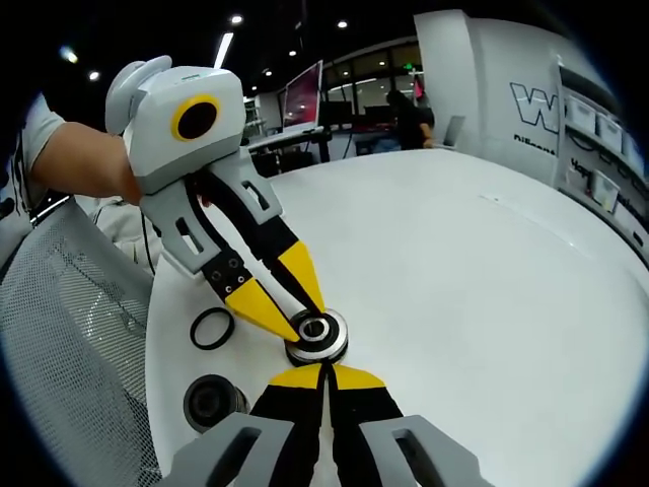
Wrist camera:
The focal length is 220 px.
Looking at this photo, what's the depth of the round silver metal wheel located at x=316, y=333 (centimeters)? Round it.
The camera is 13cm from the round silver metal wheel located at x=316, y=333.
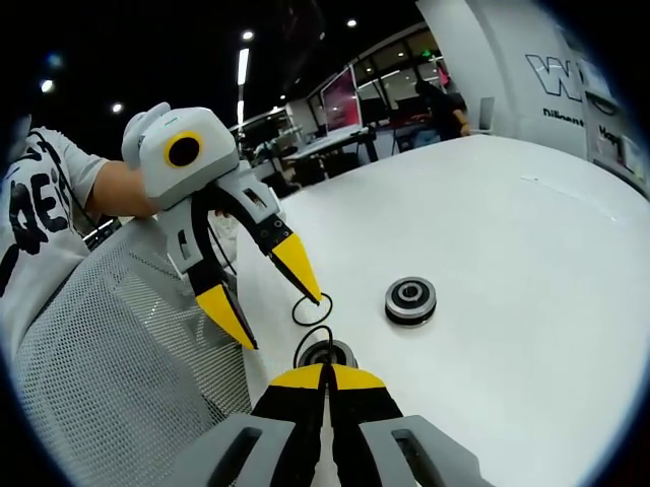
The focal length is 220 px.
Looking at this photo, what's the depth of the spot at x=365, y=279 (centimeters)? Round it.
The camera is 22cm from the spot at x=365, y=279.
